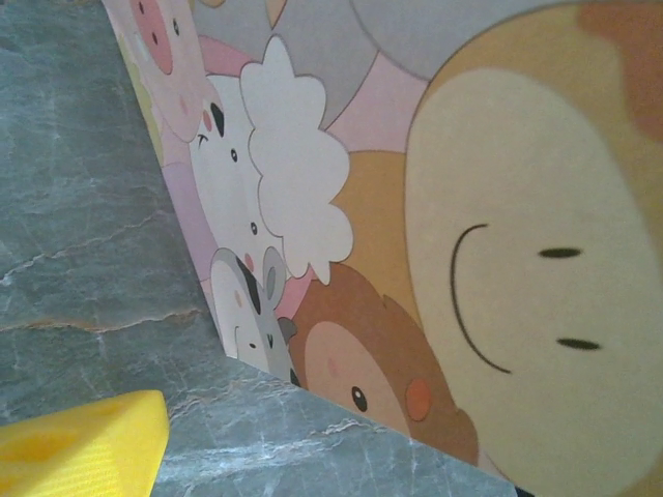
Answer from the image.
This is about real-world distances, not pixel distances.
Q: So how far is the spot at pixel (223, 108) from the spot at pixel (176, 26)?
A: I'd say 25 millimetres.
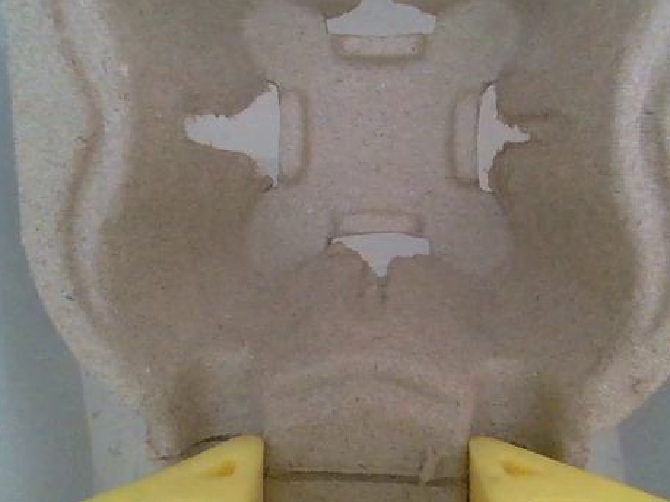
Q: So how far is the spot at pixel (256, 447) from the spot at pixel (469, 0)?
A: I'd say 84 millimetres.
